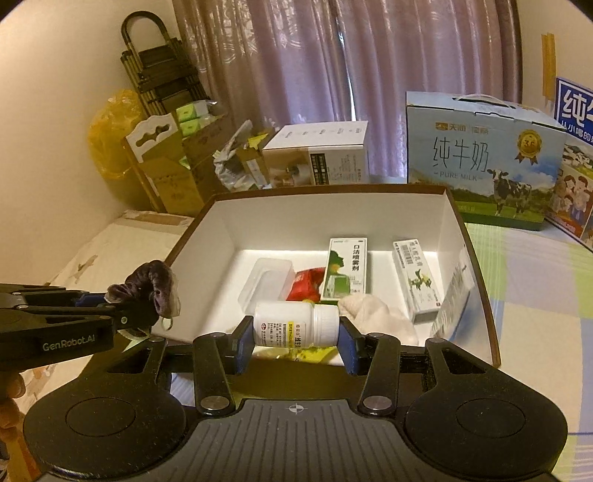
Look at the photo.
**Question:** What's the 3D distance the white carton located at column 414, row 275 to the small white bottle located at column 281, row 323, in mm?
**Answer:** 260 mm.

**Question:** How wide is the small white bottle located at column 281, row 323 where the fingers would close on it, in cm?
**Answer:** 2.3 cm.

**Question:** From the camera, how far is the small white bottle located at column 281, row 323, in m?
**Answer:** 0.131 m.

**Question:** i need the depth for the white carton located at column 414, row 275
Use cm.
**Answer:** 33.6 cm.

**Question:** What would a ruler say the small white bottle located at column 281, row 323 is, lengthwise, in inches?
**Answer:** 1.6 in.

